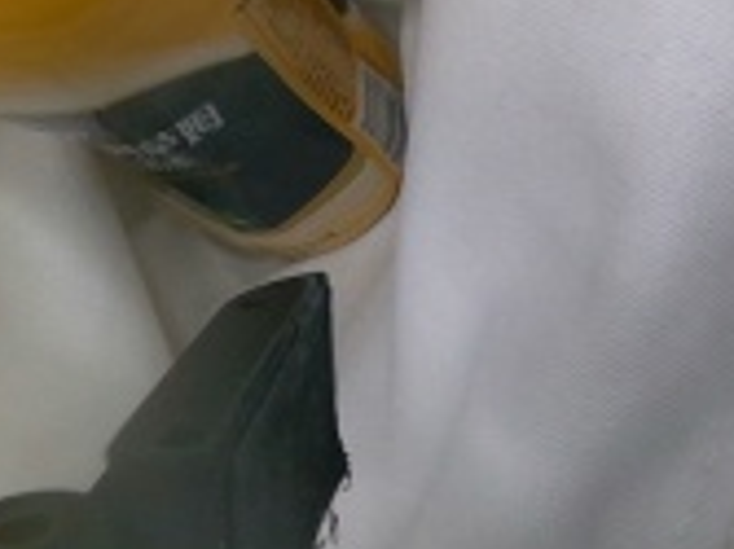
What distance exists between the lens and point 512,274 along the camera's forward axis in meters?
0.131

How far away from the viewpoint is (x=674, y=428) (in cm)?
12.8

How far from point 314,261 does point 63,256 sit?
0.185ft

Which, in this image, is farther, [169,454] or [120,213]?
[120,213]

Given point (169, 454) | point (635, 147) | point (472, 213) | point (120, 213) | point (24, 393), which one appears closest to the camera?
point (169, 454)

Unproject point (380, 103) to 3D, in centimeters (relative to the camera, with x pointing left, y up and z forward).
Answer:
(-0.4, 3.6, 20.2)

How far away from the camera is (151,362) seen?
202 millimetres

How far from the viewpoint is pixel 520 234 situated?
12.9 centimetres

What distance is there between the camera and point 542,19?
0.397ft

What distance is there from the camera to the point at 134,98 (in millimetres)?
139

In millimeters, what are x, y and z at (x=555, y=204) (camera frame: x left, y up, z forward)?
(-25, 9, 124)

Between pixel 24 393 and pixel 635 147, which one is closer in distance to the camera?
pixel 635 147

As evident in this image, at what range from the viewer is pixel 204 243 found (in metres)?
0.241

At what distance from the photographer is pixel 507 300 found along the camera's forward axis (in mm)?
130

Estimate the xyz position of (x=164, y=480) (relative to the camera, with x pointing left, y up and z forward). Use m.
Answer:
(0.014, -0.015, 0.072)

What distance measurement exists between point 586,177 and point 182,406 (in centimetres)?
6.1

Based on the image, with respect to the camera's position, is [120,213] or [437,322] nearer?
[437,322]

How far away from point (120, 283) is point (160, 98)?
0.221 feet

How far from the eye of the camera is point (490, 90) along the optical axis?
13.0 cm

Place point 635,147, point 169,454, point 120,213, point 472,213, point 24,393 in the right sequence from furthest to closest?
1. point 120,213
2. point 24,393
3. point 472,213
4. point 635,147
5. point 169,454

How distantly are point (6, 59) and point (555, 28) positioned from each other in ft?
0.215

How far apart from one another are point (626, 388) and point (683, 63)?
42 mm

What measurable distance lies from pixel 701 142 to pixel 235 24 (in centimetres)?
6.8
